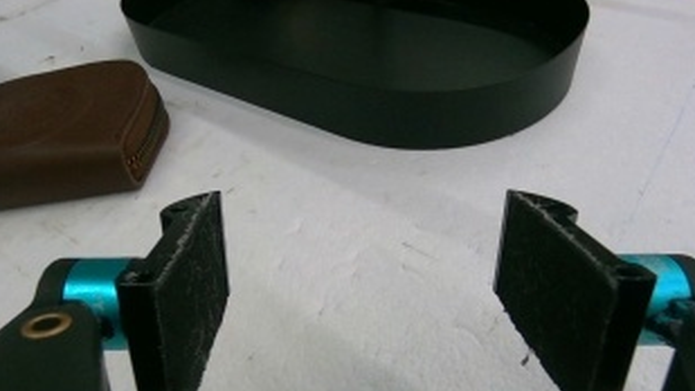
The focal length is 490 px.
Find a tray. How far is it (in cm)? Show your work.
Position in the image: (408, 68)
Endpoints: (154, 66), (574, 66)
Size in the image = 574 - 154 = 420 px
Real size ≈ 23.6 cm
Depth = focal length × real size / size in the image = 490 × 23.6 / 420 = 27.5 cm
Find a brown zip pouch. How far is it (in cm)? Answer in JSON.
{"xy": [55, 138], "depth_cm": 21.7}
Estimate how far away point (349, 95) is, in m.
0.22
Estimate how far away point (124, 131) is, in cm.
21.8
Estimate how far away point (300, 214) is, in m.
0.20
